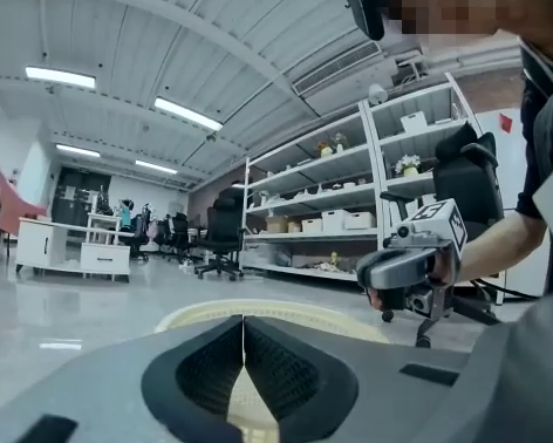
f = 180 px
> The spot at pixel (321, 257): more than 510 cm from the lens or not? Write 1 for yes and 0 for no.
0
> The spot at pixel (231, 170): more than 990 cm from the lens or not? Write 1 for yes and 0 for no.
0
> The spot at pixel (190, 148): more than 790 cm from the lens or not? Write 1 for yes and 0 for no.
0
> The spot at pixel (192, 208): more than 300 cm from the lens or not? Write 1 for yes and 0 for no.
1
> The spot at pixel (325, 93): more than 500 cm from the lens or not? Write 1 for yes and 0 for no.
0
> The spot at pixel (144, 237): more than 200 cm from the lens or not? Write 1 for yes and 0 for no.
1
